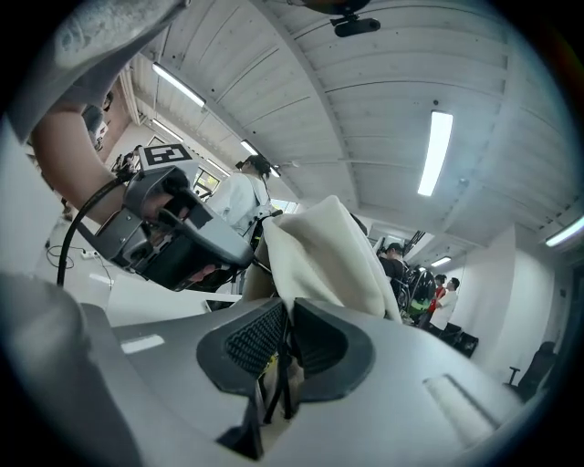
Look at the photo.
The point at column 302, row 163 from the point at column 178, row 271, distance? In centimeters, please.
approximately 308.3 cm
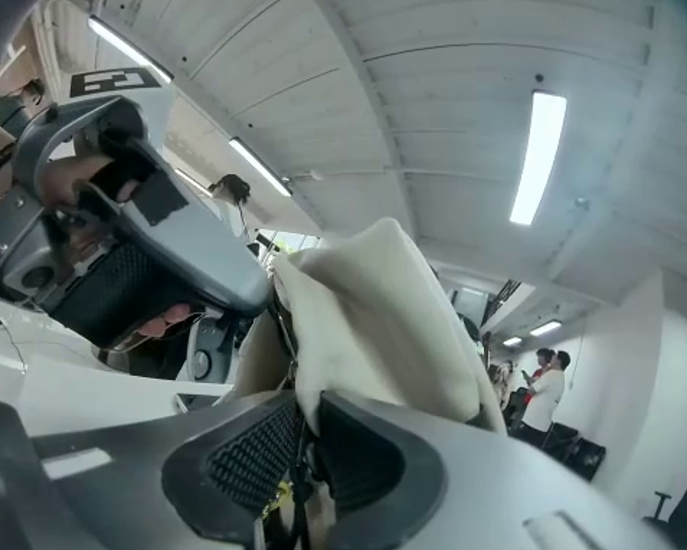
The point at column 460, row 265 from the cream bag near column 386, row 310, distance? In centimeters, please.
approximately 333.9 cm
